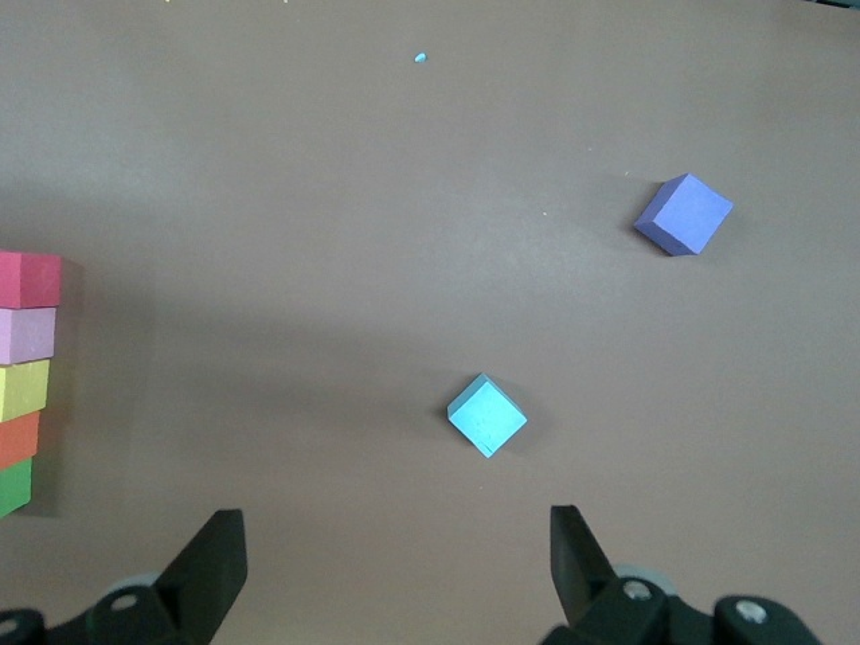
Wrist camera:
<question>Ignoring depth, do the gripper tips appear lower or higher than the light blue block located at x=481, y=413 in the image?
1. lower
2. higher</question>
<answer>1. lower</answer>
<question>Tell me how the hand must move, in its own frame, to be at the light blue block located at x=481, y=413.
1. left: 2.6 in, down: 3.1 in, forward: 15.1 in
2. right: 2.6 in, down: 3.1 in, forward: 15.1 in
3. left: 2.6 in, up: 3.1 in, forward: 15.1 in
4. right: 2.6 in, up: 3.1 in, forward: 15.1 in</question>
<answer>2. right: 2.6 in, down: 3.1 in, forward: 15.1 in</answer>
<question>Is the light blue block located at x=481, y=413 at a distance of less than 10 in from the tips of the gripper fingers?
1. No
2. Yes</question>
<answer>1. No</answer>
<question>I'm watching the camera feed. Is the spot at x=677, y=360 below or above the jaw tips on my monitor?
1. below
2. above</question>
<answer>2. above</answer>
